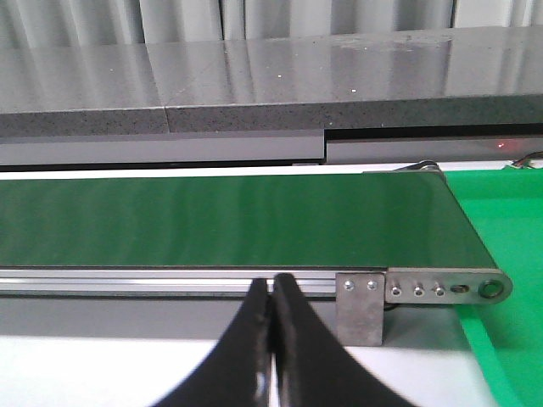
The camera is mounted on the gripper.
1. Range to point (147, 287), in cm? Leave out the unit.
31.9
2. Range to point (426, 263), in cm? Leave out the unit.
28.7
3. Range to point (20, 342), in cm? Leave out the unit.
34.1
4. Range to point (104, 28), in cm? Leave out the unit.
116.3
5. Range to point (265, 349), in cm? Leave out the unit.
7.9
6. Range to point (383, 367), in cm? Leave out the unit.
29.8
